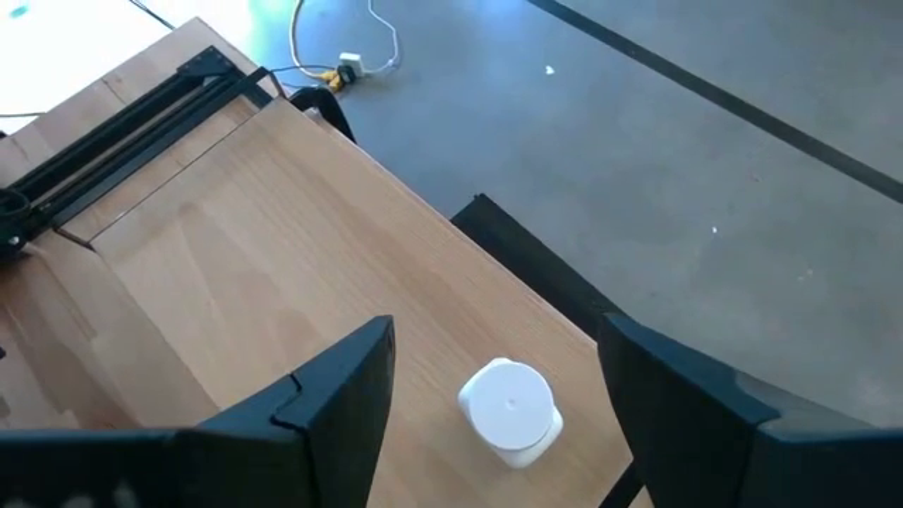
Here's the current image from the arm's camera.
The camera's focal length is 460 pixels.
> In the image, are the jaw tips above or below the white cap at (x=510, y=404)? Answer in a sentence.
The jaw tips appear above the white cap at (x=510, y=404) in the image.
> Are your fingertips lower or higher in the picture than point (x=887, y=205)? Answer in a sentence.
The fingertips are lower in the picture.
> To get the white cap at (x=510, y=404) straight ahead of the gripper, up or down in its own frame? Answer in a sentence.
For pointing at the white cap at (x=510, y=404), the required vertical shift in the gripper frame is down.
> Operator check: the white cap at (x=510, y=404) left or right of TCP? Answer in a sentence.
The white cap at (x=510, y=404) is positioned to the gripper's right.
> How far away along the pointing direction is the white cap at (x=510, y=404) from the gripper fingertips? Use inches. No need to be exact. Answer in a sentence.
Depth-wise, along the approach, the white cap at (x=510, y=404) lies in front of the fingers by 3 in.
